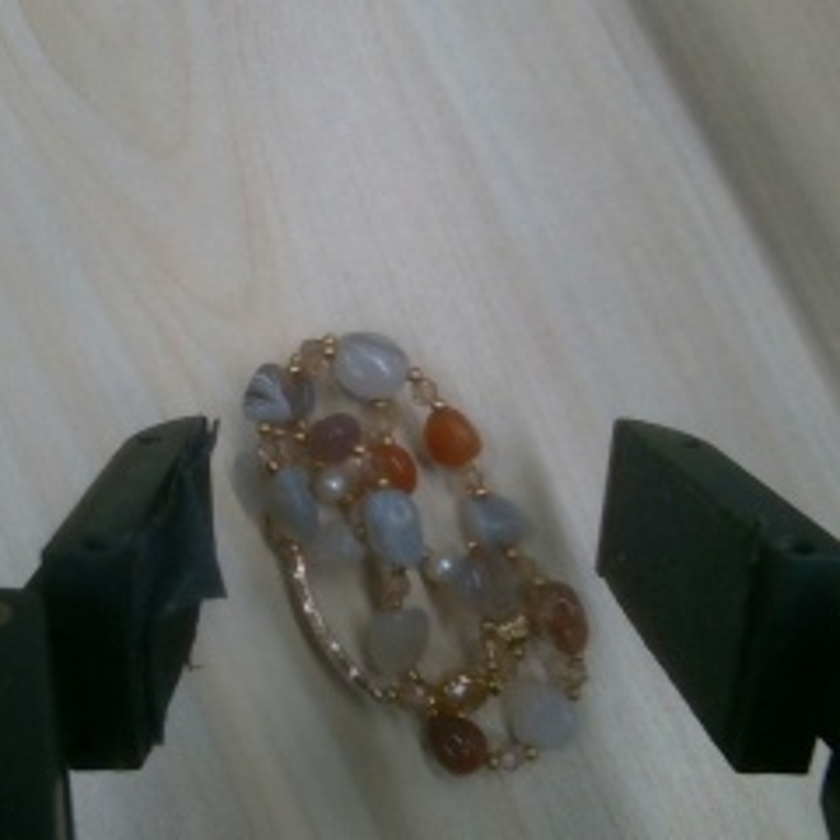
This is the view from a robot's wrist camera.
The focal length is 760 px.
Can you tell whether the small beaded trinket located at (341, 470) is broader than 8 cm?
A) No
B) Yes
A
Compute the depth of the small beaded trinket located at (341, 470) in camera coordinates.
A) 11.2 cm
B) 23.0 cm
C) 47.3 cm
D) 5.4 cm
A
Estimate the actual length of the small beaded trinket located at (341, 470).
A) 4.5 cm
B) 7.0 cm
B
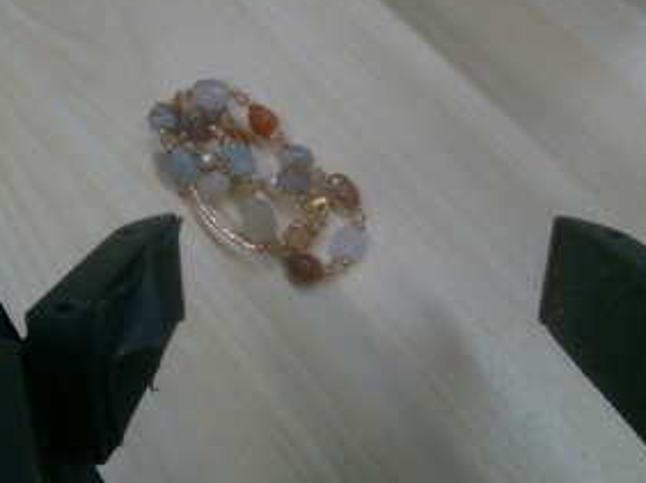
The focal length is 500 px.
Compute the depth of the small beaded trinket located at (207, 161) in camera coordinates.
A) 21.1 cm
B) 13.8 cm
B
